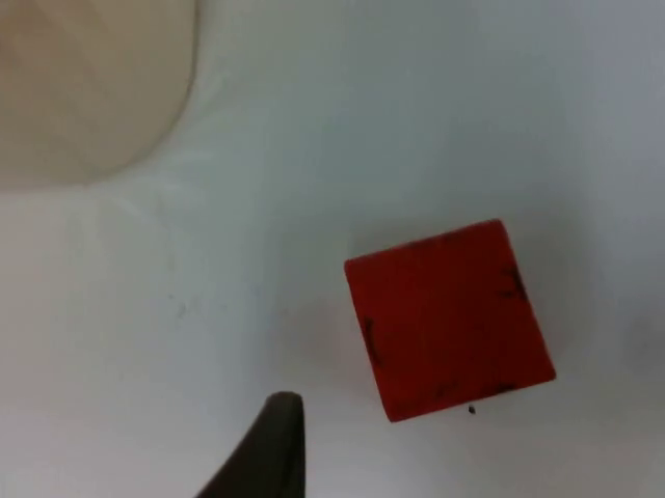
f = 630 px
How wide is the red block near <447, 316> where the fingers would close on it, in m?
I'd say 0.049 metres.
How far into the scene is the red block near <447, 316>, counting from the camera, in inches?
7.2 inches from the camera.
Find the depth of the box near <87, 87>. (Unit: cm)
It's 19.2 centimetres away.
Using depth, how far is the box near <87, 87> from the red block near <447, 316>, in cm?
That's roughly 12.7 centimetres.
